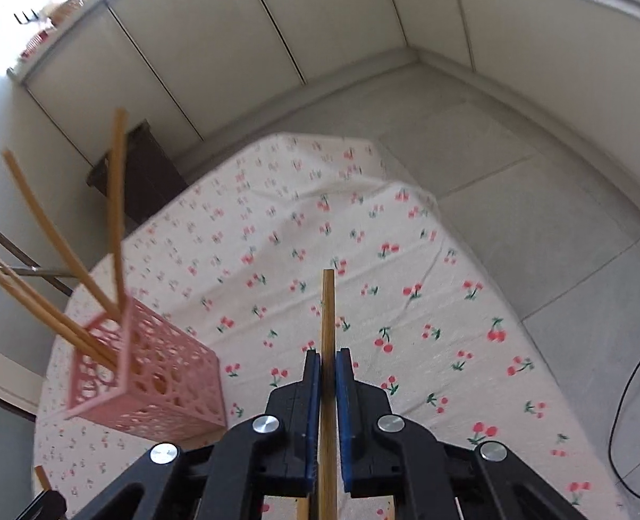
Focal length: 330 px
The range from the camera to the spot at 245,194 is 37.5 centimetres.
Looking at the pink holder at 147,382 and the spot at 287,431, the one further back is the pink holder at 147,382.
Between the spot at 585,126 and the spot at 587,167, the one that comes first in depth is the spot at 585,126.
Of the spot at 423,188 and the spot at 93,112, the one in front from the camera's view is the spot at 423,188.
